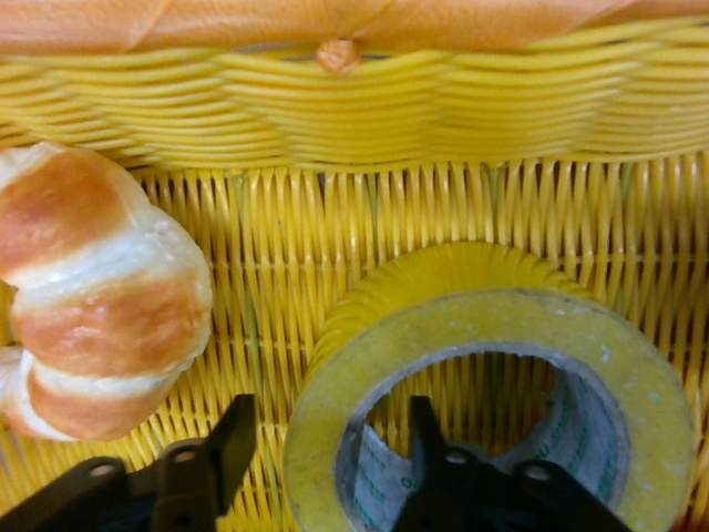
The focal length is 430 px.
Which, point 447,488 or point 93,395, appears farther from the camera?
point 93,395

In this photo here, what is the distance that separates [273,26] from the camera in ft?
0.271

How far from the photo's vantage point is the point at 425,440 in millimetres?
126

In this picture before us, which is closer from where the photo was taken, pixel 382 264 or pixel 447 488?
pixel 447 488

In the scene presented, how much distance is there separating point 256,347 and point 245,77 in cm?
10.1

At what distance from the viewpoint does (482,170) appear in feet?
0.470

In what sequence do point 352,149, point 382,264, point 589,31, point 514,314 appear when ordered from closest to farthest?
point 589,31, point 514,314, point 352,149, point 382,264

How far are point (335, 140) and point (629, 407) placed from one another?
0.107 meters

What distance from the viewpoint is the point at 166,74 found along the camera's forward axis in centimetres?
9.4

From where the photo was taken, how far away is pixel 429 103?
0.349ft

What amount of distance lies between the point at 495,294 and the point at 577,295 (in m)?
0.021

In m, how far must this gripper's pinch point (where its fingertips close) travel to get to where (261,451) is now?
0.035

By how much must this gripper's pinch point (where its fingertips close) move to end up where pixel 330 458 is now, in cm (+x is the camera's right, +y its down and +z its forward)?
(0.3, -1.0, -4.5)

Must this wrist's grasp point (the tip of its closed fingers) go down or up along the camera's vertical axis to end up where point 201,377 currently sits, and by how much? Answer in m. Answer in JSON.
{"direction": "up", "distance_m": 0.020}

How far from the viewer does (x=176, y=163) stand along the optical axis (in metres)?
0.141

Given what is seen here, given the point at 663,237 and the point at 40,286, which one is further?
the point at 663,237

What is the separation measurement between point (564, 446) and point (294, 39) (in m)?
0.150

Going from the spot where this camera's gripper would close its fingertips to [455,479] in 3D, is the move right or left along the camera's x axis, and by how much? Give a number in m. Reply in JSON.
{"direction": "right", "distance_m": 0.035}

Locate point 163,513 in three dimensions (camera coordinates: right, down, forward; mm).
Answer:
(-39, 49, 86)

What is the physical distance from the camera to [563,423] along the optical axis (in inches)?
5.96

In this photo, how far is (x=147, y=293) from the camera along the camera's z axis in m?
0.117

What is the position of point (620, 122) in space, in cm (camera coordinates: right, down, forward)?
(7.1, -4.0, 11.4)

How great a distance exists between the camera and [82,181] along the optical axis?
0.381 ft

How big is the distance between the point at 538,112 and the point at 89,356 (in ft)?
0.443

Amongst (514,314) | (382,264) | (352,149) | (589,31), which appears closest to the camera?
(589,31)

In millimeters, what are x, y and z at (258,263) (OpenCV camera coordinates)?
(-36, -3, 157)

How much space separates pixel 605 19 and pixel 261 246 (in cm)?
11.6
